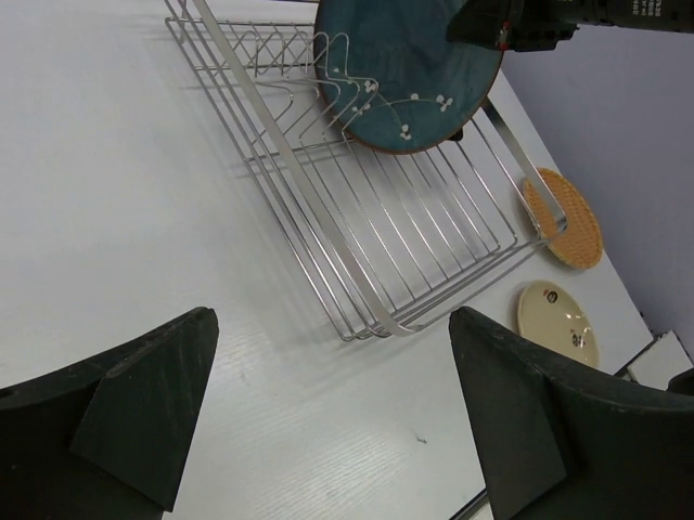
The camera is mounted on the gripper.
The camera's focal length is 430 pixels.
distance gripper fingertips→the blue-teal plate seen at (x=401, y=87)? 13.8 in
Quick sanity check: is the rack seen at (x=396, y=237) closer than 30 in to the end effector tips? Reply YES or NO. YES
